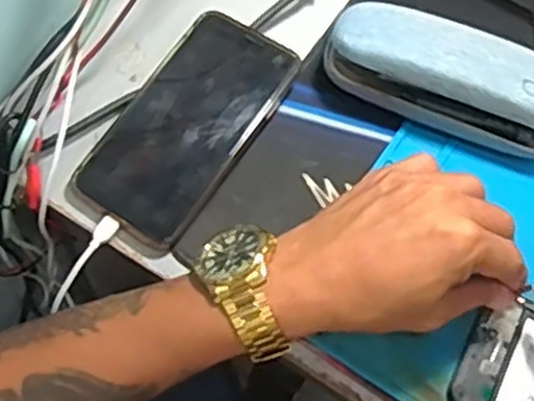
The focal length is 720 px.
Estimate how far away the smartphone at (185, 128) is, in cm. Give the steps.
Edge pixels: (257, 32), (117, 219)
Real size across the view: about 15.1 cm
Apparent size = sqrt((257 - 117)^2 + (219 - 32)^2) = 234 px
Depth = focal length * real size / apparent size = 720 * 15.1 / 234 = 46.5 cm
